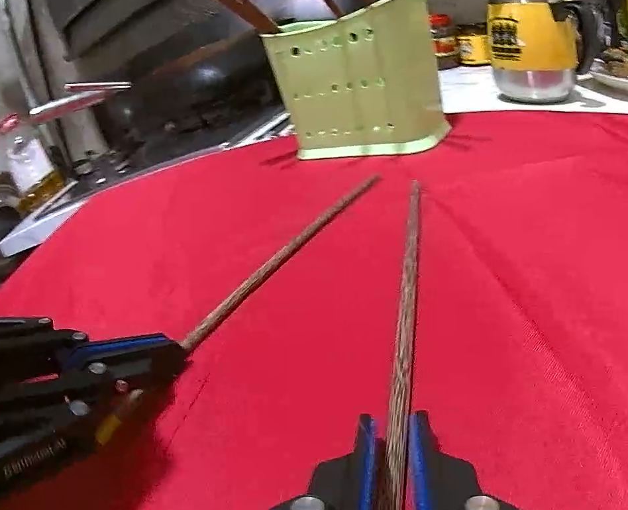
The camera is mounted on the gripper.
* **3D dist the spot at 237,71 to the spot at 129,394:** 60.9 cm
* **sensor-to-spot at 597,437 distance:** 9.4 cm
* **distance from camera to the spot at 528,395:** 11.7 cm
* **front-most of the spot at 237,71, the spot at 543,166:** The spot at 543,166
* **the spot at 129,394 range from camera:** 17.4 cm
